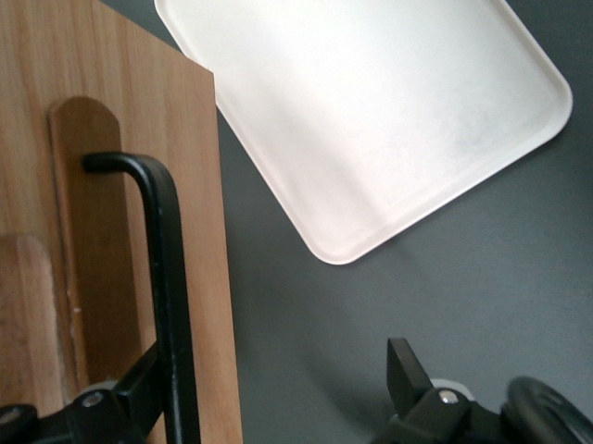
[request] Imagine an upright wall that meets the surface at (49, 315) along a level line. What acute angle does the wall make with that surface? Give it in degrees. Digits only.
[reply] 55
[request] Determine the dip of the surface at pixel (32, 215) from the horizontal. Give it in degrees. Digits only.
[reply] 79
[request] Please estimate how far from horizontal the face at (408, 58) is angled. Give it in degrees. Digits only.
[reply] 0
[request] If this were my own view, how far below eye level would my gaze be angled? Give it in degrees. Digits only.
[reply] 71
